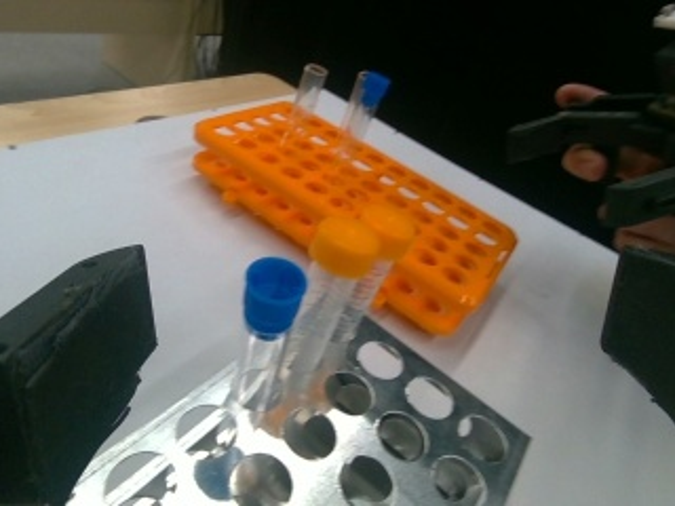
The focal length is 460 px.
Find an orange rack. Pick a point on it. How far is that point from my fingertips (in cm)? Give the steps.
Where the fingertips would meet: at (369, 261), depth ~ 11.2 cm
Orange rack: at (271, 163), depth ~ 34.6 cm
Forward = object depth - fingertip depth = 34.6 - 11.2 = 23.4 cm
Right of the fingertips ~ -5.3 cm
Down from the fingertips ~ -7.0 cm
Distance = sqrt(forward**2 + right**2 + down**2) = sqrt(23.4**2 + (-5.3)**2 + (-7.0)**2) = 25.0 cm
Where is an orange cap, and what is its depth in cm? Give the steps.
Position in the image: (342, 249)
Edges: (317, 233), (374, 261)
Span in pixels = sqrt((374 - 317)**2 + (261 - 233)**2) = 64 px
Actual span ~ 2.0 cm
Distance from the camera = focal length * actual span / span in pixels = 460 * 2.0 / 64 = 14.4 cm
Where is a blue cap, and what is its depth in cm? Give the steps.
Position in the image: (275, 277)
Edges: (271, 331), (279, 258)
Span in pixels = sqrt((279 - 271)**2 + (331 - 258)**2) = 73 px
Actual span ~ 2.0 cm
Distance from the camera = focal length * actual span / span in pixels = 460 * 2.0 / 73 = 12.6 cm
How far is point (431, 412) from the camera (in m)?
0.18
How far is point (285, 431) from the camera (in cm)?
14.9
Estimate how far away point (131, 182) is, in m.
0.35
